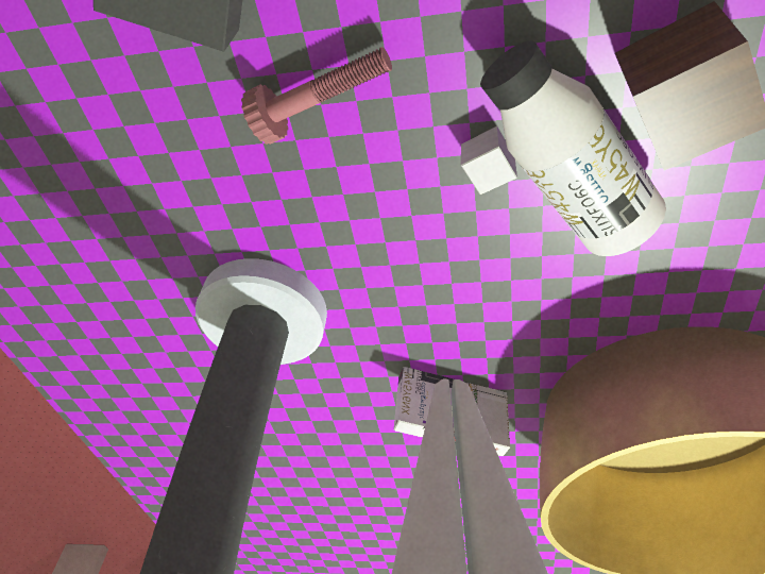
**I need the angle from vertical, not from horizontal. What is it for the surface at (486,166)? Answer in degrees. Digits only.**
90

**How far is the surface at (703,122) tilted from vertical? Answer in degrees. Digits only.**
90

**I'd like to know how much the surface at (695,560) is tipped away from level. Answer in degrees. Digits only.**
86

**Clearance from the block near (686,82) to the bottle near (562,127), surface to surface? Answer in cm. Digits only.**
0.9

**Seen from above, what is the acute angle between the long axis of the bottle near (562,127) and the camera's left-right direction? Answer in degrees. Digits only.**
49

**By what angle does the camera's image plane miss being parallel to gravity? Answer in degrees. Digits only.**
46

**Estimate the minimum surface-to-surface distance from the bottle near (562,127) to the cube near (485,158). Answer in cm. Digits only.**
0.4

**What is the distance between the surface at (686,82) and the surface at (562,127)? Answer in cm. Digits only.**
5.2

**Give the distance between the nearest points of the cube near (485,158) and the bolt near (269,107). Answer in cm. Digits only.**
6.0

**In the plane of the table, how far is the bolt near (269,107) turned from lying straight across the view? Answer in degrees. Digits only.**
27

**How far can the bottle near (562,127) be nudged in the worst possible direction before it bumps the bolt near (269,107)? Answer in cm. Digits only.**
4.3

